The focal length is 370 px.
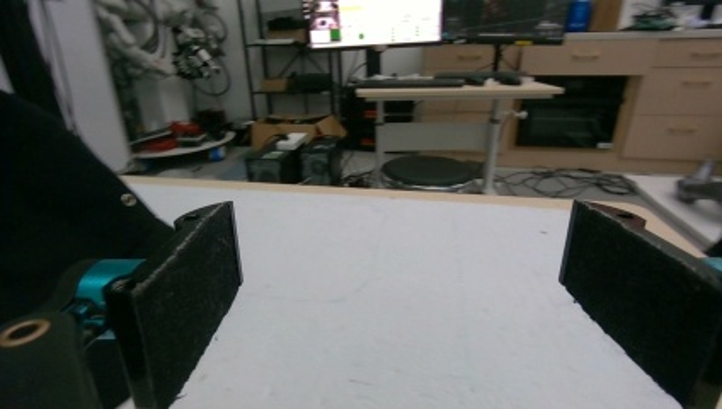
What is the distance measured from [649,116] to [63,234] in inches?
116.19

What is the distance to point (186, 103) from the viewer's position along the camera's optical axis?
10.224ft

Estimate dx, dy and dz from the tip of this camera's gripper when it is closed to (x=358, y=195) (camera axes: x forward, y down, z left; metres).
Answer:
(0.343, -0.017, 0.012)

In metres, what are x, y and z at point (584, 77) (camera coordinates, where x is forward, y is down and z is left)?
(2.338, -0.803, -1.426)

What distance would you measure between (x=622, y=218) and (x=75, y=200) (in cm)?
27.3

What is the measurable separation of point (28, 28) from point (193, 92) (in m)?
2.29

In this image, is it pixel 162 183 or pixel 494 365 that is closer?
pixel 494 365

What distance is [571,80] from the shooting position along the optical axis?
7.786 ft

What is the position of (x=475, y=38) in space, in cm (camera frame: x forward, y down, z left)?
(174.7, -78.4, -54.6)

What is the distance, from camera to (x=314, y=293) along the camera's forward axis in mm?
277

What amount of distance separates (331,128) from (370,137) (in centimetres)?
34.5

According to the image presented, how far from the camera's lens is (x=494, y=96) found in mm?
1465

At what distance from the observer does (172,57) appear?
9.076 ft

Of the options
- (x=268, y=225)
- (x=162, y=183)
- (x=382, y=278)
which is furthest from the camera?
(x=162, y=183)

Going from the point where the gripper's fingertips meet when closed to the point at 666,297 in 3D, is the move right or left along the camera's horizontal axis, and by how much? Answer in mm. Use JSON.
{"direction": "right", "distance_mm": 48}

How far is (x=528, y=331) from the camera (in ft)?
0.78

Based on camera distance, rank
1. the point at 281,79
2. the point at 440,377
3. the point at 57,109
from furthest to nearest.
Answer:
the point at 281,79 → the point at 57,109 → the point at 440,377

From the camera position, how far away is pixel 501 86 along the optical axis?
1.57 metres

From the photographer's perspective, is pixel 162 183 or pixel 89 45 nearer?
pixel 162 183

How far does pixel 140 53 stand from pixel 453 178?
2.39 meters

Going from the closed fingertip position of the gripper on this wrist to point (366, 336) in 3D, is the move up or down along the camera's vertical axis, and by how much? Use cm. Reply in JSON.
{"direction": "down", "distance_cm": 7.8}

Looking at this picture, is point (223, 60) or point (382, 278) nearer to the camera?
point (382, 278)

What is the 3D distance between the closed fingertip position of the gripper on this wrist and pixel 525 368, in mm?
156

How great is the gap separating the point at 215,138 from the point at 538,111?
247.8 cm

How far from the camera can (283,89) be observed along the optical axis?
3192 mm

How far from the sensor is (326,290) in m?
0.28

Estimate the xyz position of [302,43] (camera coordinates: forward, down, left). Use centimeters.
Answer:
(304.1, -132.0, 48.2)
